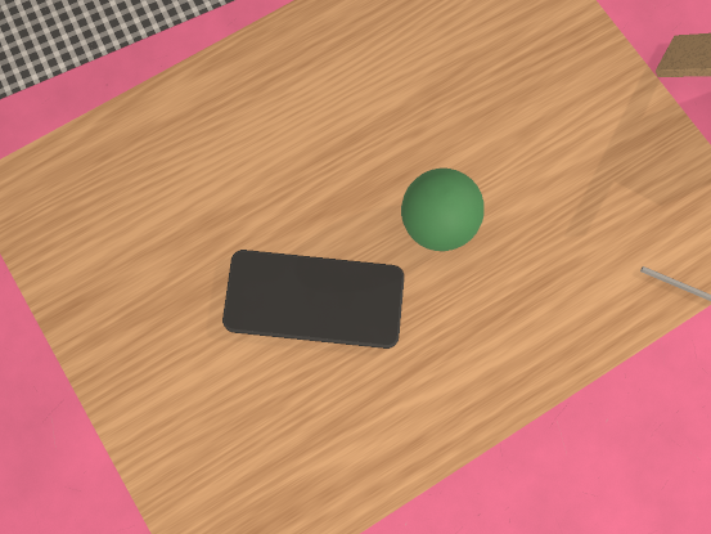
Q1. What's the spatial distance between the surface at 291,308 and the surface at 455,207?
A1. 15cm

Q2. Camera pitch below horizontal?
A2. 74°

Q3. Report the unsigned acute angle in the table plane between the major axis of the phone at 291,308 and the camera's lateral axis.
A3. 6°

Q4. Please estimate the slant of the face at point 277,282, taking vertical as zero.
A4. 90°

